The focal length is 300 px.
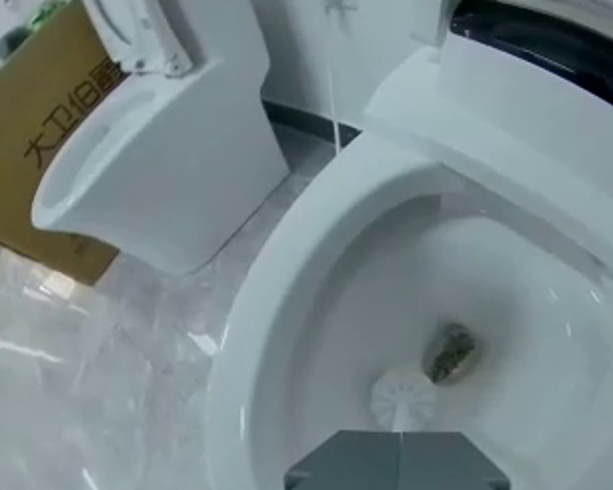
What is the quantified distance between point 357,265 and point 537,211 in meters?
0.193

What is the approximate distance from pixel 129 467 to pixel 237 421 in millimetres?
811

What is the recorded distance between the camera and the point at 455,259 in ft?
1.184

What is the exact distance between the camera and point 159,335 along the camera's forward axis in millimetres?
856

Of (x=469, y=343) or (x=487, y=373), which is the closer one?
(x=487, y=373)

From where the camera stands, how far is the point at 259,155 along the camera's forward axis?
836mm

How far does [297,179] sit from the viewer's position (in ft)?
3.068

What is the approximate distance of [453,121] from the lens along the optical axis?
25.9cm

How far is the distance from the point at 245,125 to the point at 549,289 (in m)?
0.707

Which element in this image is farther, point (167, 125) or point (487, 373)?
point (167, 125)

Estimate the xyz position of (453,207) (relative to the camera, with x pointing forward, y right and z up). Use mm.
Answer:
(347, 171, 54)

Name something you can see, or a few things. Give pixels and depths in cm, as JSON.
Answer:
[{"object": "drain", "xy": [455, 355], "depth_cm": 40.8}]

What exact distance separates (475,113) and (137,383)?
38.69 inches

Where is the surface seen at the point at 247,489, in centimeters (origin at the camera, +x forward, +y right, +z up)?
(19.6, -6.1, -18.5)

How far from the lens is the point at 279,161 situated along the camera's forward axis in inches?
35.46

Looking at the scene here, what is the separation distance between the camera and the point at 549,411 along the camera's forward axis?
0.209 meters

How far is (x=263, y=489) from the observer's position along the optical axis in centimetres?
19.8

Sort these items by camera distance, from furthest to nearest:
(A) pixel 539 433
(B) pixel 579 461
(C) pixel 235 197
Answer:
1. (C) pixel 235 197
2. (A) pixel 539 433
3. (B) pixel 579 461
